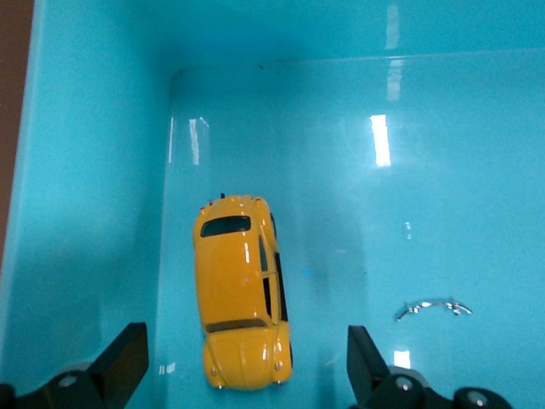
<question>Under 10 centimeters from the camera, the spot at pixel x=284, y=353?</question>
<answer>no</answer>
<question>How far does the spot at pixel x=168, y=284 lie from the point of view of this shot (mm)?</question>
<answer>about 204 millimeters</answer>
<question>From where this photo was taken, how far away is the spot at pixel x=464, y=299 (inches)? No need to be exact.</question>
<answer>about 7 inches</answer>
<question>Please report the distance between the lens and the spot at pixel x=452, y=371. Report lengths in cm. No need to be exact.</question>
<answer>about 18 centimeters</answer>
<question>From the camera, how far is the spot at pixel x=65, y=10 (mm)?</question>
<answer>about 134 millimeters</answer>
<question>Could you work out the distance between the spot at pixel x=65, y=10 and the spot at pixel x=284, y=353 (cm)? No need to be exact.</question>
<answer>about 18 centimeters</answer>
